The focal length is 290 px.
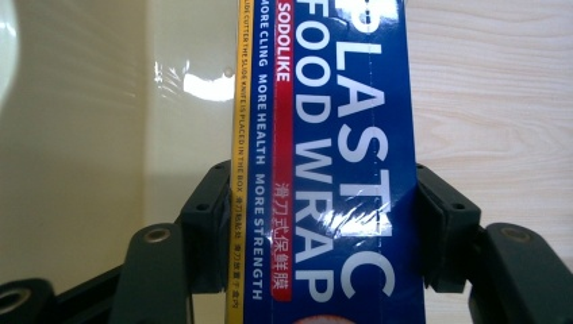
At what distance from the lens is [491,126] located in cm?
31.2

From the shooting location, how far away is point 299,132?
86 mm

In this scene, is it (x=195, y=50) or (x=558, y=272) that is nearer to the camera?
(x=558, y=272)

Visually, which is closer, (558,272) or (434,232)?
(558,272)

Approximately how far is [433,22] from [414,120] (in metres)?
0.099

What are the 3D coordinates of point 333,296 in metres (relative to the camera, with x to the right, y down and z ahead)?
(0.012, 0.036, 0.078)

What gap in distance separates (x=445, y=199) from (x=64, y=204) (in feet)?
0.566

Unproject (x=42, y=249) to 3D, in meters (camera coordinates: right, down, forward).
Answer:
(-0.114, 0.041, 0.136)

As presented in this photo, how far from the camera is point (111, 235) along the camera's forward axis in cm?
20.4

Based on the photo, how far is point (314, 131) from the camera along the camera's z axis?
0.086m

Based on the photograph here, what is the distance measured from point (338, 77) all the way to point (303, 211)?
0.138ft

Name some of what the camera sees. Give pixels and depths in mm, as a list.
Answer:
- box (338,122): 87 mm

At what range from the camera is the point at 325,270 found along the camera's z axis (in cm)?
7.9

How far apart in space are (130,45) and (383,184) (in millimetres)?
217

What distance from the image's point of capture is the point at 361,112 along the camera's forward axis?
3.48 inches

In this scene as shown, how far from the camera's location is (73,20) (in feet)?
0.494

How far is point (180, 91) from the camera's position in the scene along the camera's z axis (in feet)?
0.846

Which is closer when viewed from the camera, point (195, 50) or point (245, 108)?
point (245, 108)
